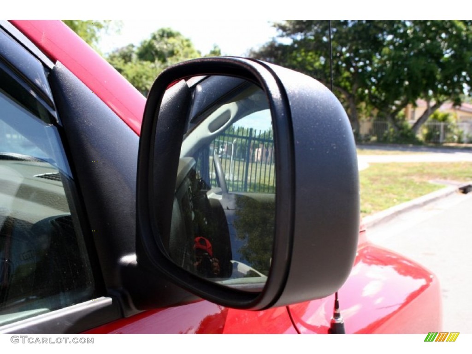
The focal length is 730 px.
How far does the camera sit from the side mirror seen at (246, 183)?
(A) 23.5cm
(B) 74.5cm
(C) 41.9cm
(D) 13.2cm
B

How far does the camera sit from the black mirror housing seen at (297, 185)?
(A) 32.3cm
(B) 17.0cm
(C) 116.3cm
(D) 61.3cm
D

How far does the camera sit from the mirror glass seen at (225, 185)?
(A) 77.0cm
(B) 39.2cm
A

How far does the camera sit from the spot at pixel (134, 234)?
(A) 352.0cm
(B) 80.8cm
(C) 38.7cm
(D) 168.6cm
B

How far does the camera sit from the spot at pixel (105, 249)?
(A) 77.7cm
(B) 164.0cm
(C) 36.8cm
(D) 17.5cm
A

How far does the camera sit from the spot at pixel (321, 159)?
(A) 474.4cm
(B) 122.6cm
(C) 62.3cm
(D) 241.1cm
C

